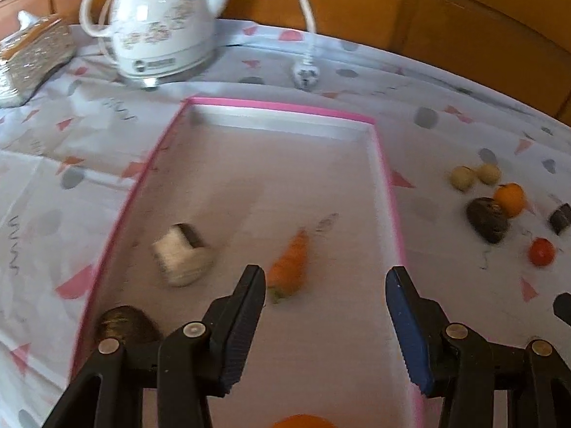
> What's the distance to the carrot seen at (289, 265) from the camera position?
The carrot seen at (289, 265) appears at a camera distance of 180 millimetres.
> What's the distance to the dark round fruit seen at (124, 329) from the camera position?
The dark round fruit seen at (124, 329) appears at a camera distance of 124 millimetres.
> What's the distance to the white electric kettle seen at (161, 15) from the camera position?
The white electric kettle seen at (161, 15) appears at a camera distance of 264 millimetres.
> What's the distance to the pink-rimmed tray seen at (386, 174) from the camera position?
The pink-rimmed tray seen at (386, 174) appears at a camera distance of 234 millimetres.
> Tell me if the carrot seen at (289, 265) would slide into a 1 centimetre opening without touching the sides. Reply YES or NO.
NO.
